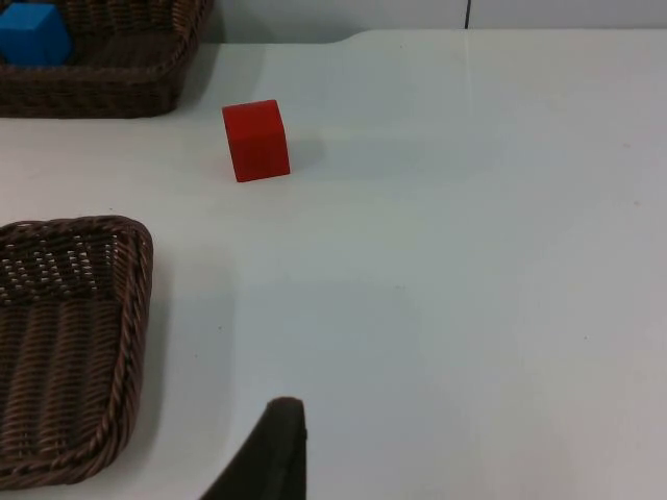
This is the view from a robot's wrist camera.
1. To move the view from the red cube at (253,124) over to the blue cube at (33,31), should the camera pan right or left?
Left.
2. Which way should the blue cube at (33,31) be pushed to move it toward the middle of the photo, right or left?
Right.
